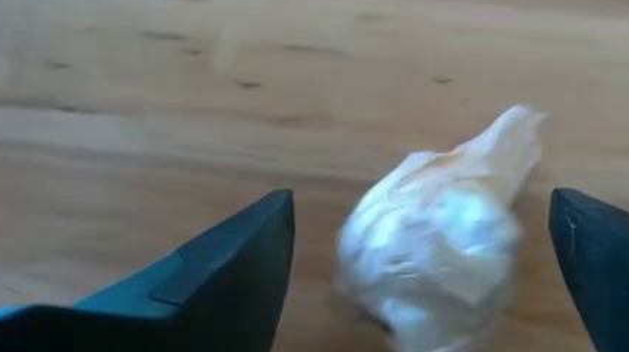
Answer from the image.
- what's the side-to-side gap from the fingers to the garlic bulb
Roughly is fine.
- left by 1mm
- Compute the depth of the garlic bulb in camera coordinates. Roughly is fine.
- 102mm
